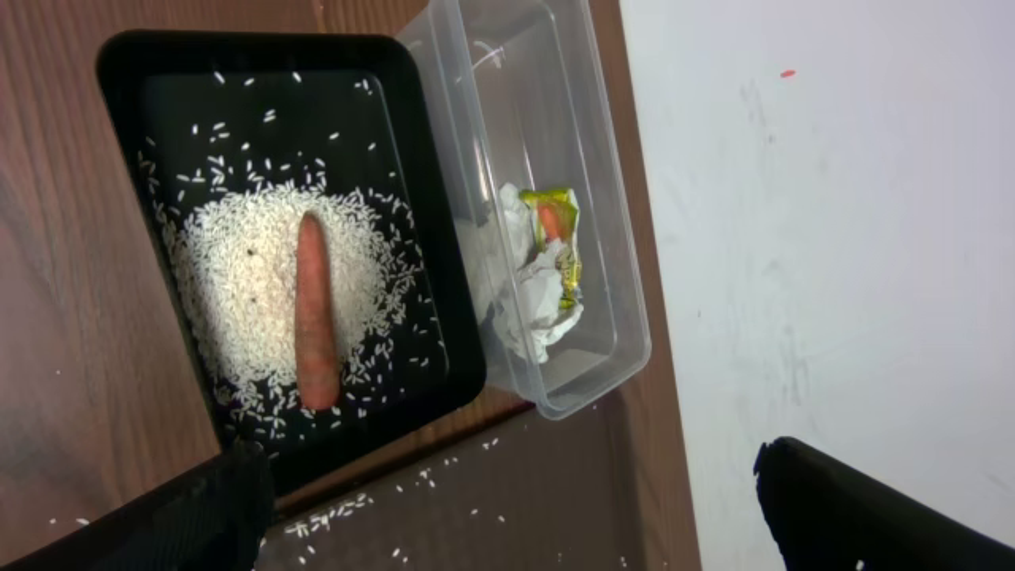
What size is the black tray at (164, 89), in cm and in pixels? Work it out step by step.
Real size ≈ 27.6 cm
Opposite edges: (245, 34), (374, 447)
Size in the image = sqrt((374 - 245)^2 + (447 - 34)^2) = 433 px
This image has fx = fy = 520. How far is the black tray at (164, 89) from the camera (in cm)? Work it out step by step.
Depth = focal length * real size / size in the image = 520 * 27.6 / 433 = 33.1 cm
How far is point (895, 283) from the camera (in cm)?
43.6
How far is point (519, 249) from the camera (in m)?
0.433
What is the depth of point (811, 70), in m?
0.446
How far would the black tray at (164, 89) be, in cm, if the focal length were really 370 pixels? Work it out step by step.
Depth = focal length * real size / size in the image = 370 * 27.6 / 433 = 23.6 cm
